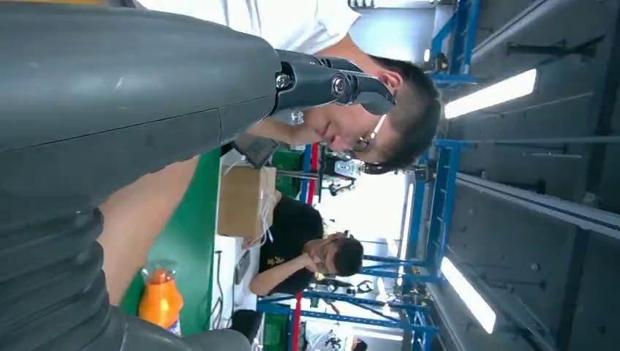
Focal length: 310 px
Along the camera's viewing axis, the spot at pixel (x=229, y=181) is 86 centimeters out.
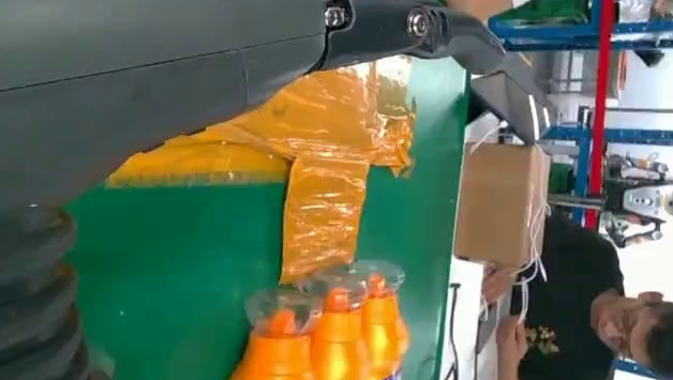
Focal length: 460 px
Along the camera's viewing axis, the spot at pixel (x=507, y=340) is 106 centimeters out.
